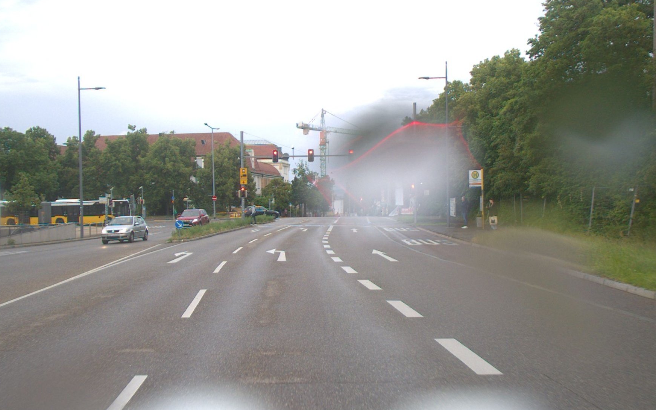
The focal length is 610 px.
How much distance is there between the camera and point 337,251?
2070 cm

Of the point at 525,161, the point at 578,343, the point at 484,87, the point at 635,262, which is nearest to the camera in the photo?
the point at 578,343

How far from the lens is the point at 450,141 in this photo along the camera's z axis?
48.7 meters

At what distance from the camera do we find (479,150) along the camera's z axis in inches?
1595

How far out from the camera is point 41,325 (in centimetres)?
787

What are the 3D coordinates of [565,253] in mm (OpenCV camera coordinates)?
(6104, 1184, 15626)

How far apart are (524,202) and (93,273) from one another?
2887 cm

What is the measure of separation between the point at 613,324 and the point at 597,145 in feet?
69.2

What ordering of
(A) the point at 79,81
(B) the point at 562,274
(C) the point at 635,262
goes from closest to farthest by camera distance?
(C) the point at 635,262, (B) the point at 562,274, (A) the point at 79,81

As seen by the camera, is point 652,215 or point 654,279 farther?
point 652,215

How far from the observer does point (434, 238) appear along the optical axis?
30339mm

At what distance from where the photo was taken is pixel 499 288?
1143 cm

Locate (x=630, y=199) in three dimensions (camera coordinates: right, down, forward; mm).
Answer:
(11273, -178, 22666)

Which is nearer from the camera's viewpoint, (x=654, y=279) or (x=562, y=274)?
(x=654, y=279)

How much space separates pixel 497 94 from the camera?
43.2 m

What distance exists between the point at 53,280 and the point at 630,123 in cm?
2314

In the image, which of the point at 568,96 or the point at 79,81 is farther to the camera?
the point at 79,81

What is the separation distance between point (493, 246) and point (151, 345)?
1709 cm

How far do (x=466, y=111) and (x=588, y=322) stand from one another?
41.1m

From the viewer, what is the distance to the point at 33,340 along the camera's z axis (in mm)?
7031

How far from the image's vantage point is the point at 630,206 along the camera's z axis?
74.4 feet

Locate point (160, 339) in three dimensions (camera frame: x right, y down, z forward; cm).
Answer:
(-195, 149, 703)

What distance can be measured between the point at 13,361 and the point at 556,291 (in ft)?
29.4
